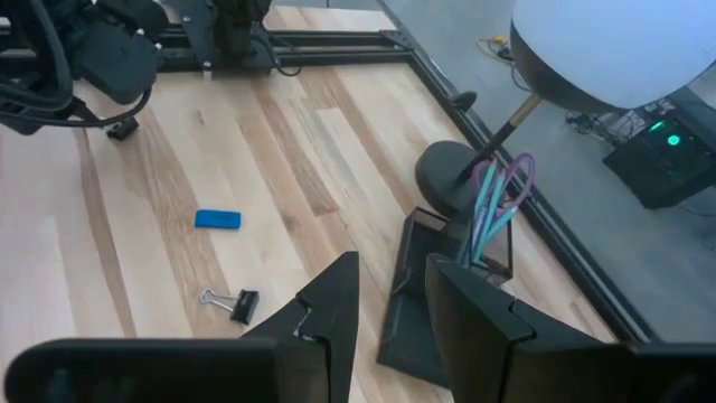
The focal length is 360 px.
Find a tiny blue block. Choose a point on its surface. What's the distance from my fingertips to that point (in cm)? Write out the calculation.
Where the fingertips would meet: at (394, 267), depth ≈ 10.9 cm
Tiny blue block: at (213, 218), depth ≈ 42.0 cm
Forward = object depth - fingertip depth = 42.0 - 10.9 = 31.1 cm
Right of the fingertips ≈ -18.0 cm
Down from the fingertips ≈ -0.3 cm
Straight-line distance = √(forward² + right² + down²) = √(31.1² + (-18.0)² + (-0.3)²) = 35.9 cm
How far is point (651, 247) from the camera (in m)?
2.259
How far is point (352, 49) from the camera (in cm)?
70.0
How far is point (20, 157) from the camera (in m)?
0.388
